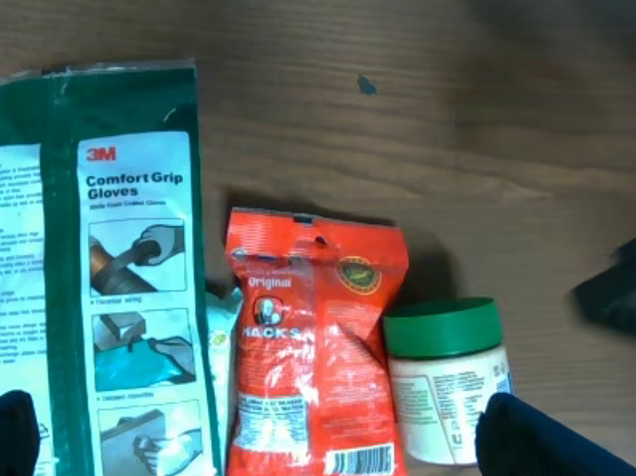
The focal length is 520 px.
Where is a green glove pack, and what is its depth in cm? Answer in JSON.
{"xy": [77, 149], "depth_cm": 28.0}
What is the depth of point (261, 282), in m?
0.29
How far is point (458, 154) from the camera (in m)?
0.36
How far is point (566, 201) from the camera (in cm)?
37.8
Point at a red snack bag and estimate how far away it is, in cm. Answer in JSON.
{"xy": [319, 268], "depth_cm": 30.2}
